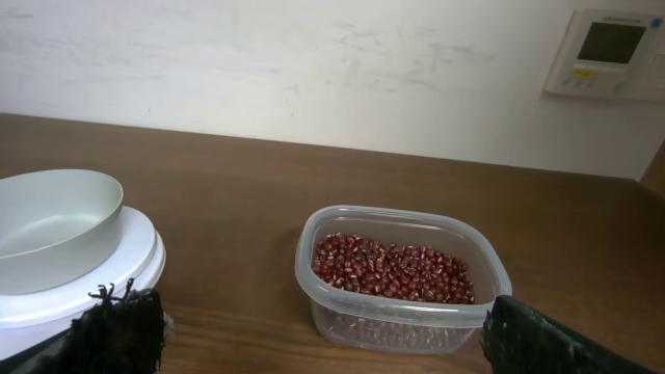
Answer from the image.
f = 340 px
**Tell me the distance between the camera and the point at [321, 94].**
I'd say 0.582 metres.

**Tell which is farther away: the point at [378, 48] or the point at [623, 272].**
The point at [378, 48] is farther.

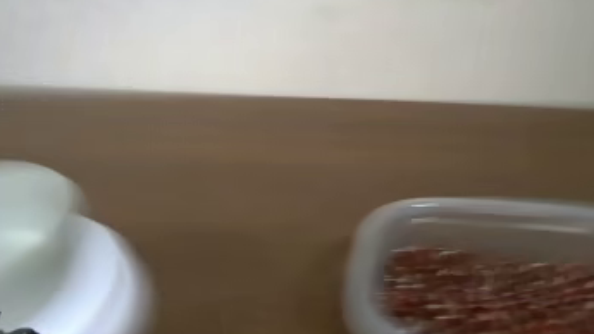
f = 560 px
**Tell me the distance between the camera and the point at [448, 21].**
I'd say 0.569 metres.

**Tell which is farther away: the point at [470, 260] or the point at [18, 102].**
The point at [18, 102] is farther.

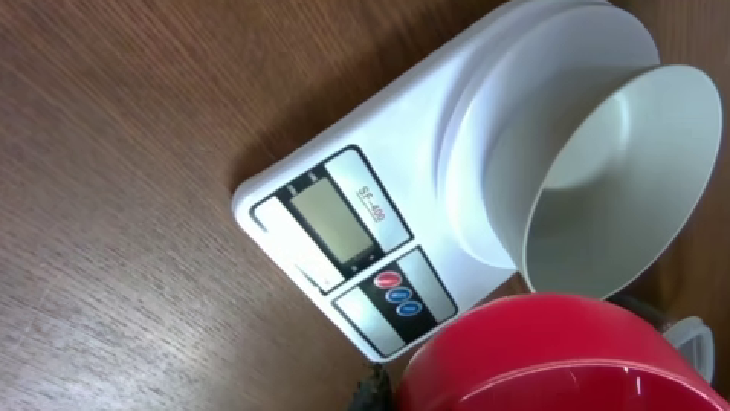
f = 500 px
**Tell me the distance between the camera and the point at [539, 202].**
I'd say 0.257 metres.

**Tell which is farther away: the point at [596, 132] or the point at [666, 266].**
The point at [666, 266] is farther.

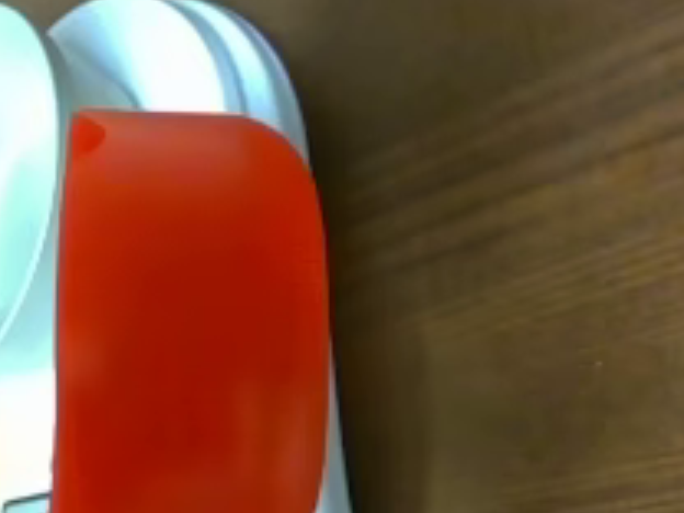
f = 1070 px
**Tell me the distance between the camera and the point at [442, 136].**
I'd say 0.303 metres.

**Tell which is farther away: the point at [277, 113] or the point at [557, 369].**
The point at [277, 113] is farther.

